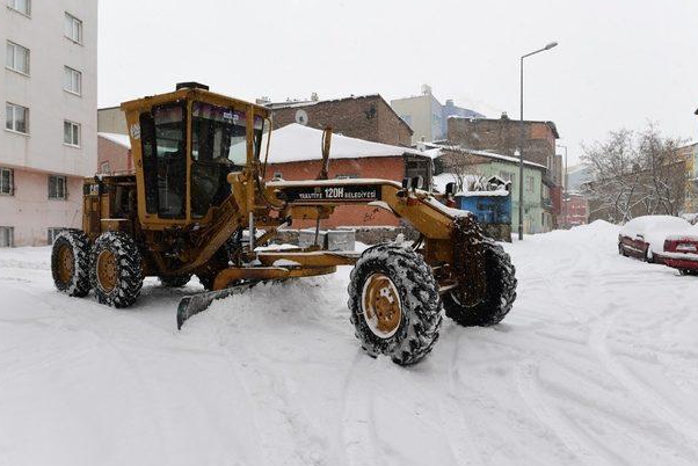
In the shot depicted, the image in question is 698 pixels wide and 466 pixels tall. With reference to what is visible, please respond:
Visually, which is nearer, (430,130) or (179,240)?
(179,240)

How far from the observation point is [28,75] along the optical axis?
21.8 m

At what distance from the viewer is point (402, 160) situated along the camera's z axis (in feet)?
72.8

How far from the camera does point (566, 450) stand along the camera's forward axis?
123 inches

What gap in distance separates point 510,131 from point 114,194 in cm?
4785

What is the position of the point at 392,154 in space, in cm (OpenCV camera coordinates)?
(178, -320, 2198)

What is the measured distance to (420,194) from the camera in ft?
16.9

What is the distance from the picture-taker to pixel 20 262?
1363 cm

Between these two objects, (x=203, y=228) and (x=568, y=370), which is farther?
(x=203, y=228)

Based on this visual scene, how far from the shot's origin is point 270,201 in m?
6.15

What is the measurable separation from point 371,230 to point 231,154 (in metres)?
14.3

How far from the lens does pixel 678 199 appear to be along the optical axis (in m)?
38.0

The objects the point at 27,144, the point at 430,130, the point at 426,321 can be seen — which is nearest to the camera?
the point at 426,321

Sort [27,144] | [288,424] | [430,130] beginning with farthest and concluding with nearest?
[430,130] > [27,144] > [288,424]

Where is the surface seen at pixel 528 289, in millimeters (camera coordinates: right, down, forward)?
(3071, 964, 9164)

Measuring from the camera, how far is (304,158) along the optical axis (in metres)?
23.5

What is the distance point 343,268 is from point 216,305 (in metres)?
6.17

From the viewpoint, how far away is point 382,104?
33.4 meters

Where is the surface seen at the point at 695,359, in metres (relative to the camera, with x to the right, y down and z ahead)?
(3.10, 1.14, 4.76)

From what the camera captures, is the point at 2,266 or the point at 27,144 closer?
the point at 2,266

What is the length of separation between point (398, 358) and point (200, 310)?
246cm

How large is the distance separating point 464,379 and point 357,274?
127 cm

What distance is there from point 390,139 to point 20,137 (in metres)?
20.8
